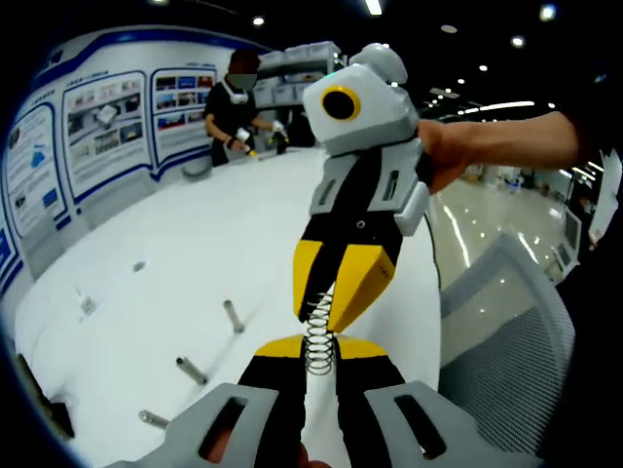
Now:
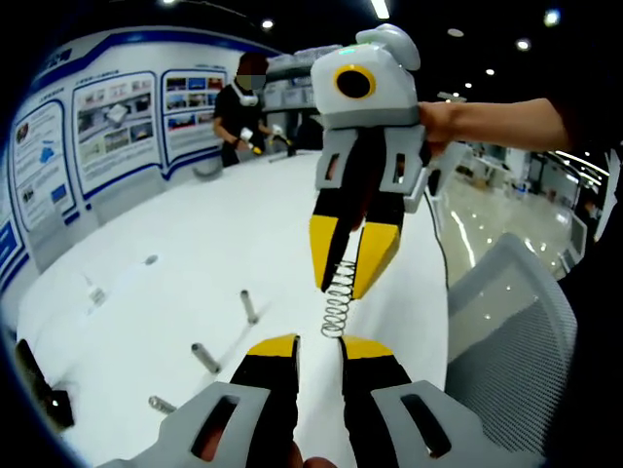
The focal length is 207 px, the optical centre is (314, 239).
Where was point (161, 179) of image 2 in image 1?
[150, 181]
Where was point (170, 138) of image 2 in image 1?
[160, 138]
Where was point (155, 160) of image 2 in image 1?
[145, 161]
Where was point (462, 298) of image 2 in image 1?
[457, 300]
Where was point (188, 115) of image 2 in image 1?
[178, 114]
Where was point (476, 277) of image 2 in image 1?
[471, 280]
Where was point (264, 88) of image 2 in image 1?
[254, 85]
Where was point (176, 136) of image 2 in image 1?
[166, 135]
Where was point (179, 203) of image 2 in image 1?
[167, 205]
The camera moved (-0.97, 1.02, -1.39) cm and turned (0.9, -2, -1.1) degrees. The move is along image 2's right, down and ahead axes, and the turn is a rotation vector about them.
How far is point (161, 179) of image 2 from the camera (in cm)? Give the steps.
Same point in image 1: (150, 181)
Lens distortion: too large to triangulate
Depth by eye: about 82.5 cm
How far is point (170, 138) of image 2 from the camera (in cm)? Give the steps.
Same point in image 1: (160, 138)
Lens distortion: too large to triangulate
Depth by eye: about 159.5 cm
